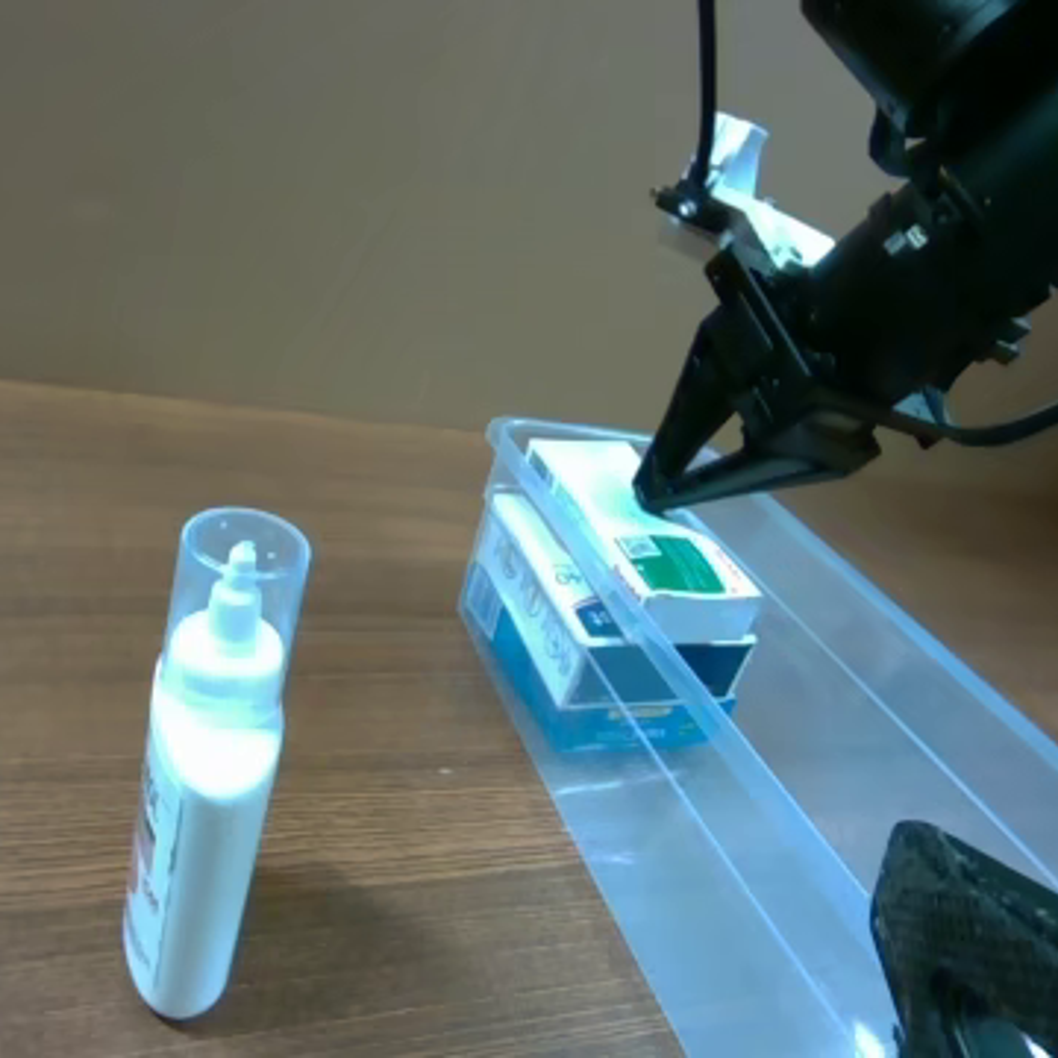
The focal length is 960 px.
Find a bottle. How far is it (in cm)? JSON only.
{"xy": [210, 780], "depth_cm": 21.4}
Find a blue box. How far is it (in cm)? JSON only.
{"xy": [574, 639], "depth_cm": 35.9}
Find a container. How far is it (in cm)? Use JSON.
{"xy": [924, 794], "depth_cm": 35.6}
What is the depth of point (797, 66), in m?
0.61
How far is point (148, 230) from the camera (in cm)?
55.0
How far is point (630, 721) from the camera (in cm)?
32.3
